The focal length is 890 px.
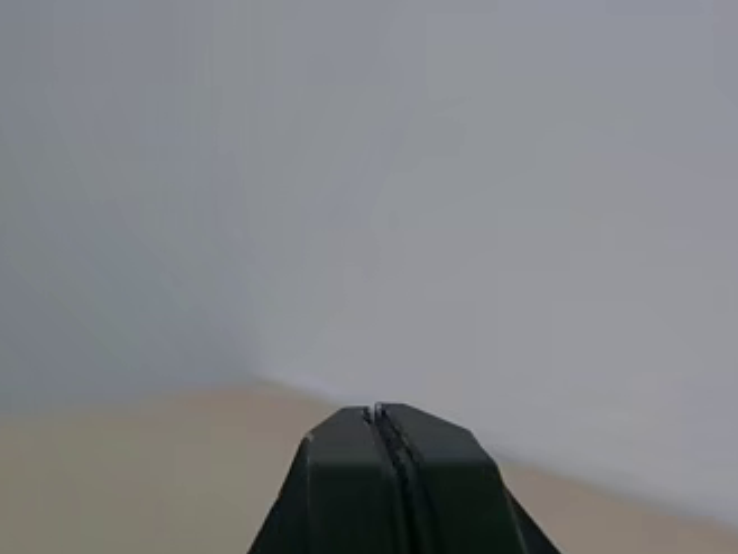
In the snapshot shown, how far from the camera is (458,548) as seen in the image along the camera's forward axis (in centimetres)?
6.9

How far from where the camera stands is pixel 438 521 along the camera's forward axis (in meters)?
0.071

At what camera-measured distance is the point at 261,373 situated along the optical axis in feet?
2.757

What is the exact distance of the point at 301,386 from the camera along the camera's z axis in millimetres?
821
